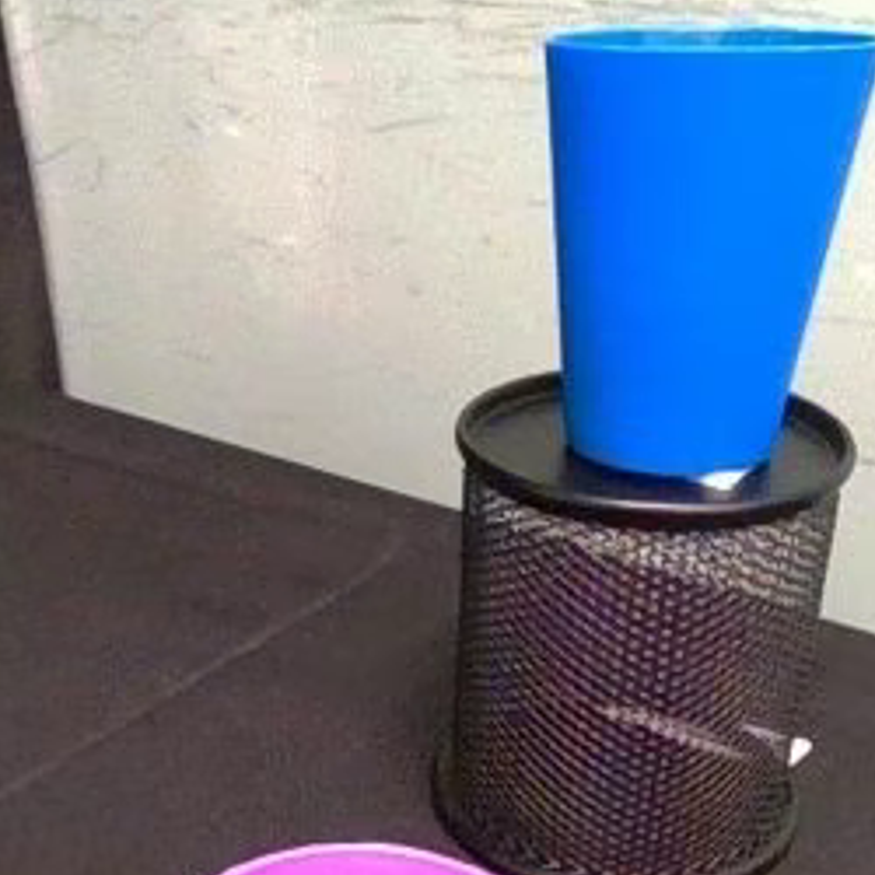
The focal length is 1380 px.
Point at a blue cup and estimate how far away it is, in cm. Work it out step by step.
Position in the image: (705, 243)
Edges: (558, 257), (827, 257)
Size in the image = 827 - 558 = 269 px
Actual size ~ 5.1 cm
Distance from the camera = focal length * actual size / size in the image = 1380 * 5.1 / 269 = 26.2 cm
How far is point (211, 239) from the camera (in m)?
0.92
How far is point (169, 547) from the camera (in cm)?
48.6
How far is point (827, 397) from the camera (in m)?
0.68
